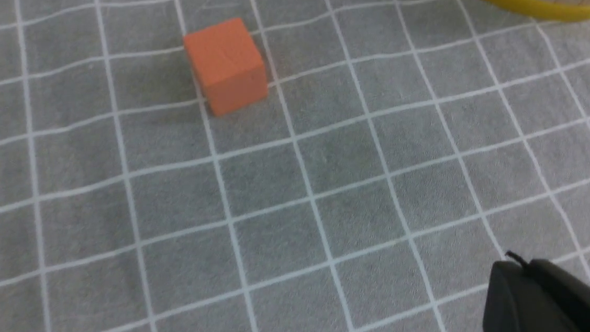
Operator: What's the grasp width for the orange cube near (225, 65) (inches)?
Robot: 1.5 inches
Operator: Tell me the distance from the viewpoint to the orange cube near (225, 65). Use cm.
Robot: 26.2 centimetres
